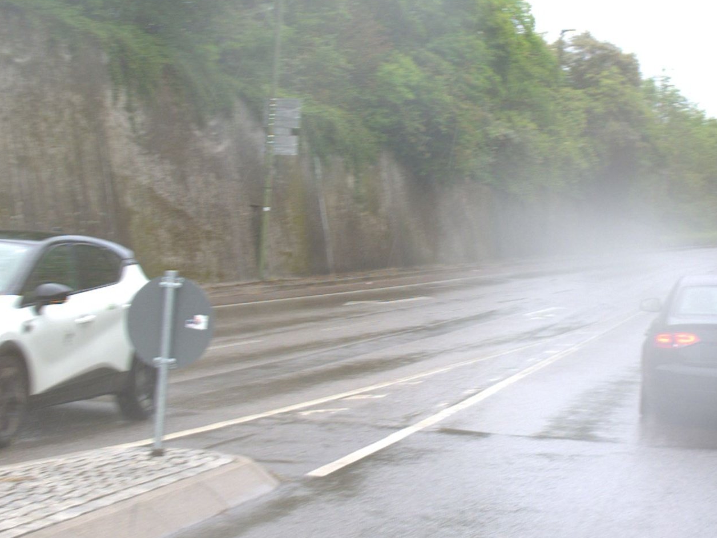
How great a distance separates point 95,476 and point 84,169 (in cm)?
2144

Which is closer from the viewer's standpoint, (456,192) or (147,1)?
(147,1)

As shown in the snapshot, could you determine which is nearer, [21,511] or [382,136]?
[21,511]

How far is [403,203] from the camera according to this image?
50.4 meters

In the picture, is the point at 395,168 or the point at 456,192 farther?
the point at 456,192

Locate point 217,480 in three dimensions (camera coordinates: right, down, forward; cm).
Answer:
(-83, 123, 1140)

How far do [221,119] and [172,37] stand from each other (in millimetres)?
2274

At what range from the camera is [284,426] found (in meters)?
16.0

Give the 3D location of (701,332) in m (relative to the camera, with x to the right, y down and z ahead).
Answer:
(3.06, 0.56, 17.48)

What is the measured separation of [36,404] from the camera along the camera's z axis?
14.3 m

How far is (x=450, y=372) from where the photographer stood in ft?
72.4

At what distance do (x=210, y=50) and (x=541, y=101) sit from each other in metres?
31.6

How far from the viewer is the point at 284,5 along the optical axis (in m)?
43.3

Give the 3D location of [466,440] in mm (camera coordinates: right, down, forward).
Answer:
(854, 1348, 15488)

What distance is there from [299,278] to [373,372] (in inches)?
745

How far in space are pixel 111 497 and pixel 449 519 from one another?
2.04 metres

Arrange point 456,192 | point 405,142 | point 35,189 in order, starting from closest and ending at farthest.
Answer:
point 35,189
point 405,142
point 456,192

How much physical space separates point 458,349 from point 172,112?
12.3 metres

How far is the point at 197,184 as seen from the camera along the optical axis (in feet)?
121

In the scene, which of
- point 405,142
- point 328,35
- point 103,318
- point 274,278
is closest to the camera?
point 103,318

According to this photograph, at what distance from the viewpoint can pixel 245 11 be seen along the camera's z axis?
1702 inches

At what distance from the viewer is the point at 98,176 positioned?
107 ft

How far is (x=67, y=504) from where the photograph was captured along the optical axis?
10.0m
